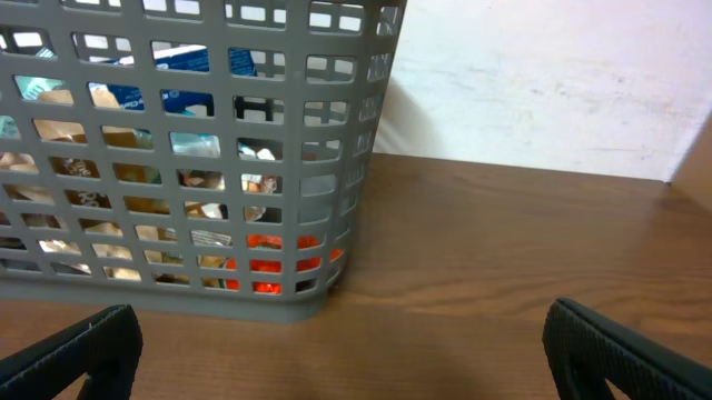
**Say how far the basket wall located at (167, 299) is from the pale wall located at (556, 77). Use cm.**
Roughly 58cm.

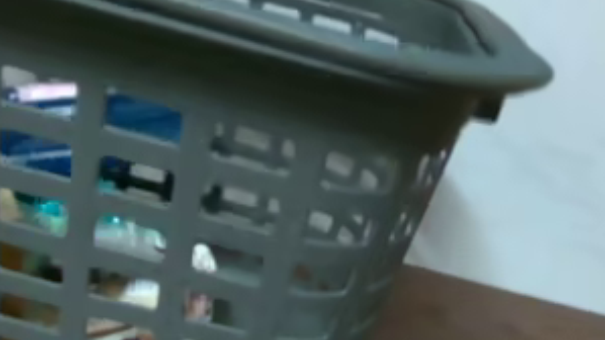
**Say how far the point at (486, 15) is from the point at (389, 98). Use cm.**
Roughly 18cm.

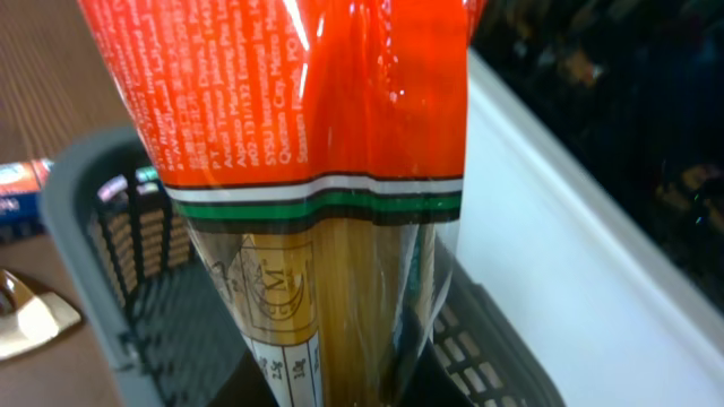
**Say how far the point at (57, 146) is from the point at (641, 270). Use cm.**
Roughly 76cm.

